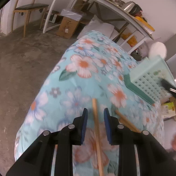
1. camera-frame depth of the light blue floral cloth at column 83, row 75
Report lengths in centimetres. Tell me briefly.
Its depth is about 15.0 centimeters.
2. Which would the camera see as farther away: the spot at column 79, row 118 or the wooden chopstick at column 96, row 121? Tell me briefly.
My answer is the wooden chopstick at column 96, row 121.
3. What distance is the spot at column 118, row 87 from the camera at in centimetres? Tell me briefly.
Approximately 19.3 centimeters.
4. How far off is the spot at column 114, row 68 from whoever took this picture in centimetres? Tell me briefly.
Somewhere near 23.1 centimeters.
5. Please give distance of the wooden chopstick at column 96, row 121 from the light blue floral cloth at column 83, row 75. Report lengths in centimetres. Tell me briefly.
Just about 8.2 centimeters.
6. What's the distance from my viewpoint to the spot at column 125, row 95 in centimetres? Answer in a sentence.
The camera is 19.7 centimeters from the spot at column 125, row 95.
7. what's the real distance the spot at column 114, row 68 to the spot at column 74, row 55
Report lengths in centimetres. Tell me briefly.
Best guess: 12.3 centimeters.
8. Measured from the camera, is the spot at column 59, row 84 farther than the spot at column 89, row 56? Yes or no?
no
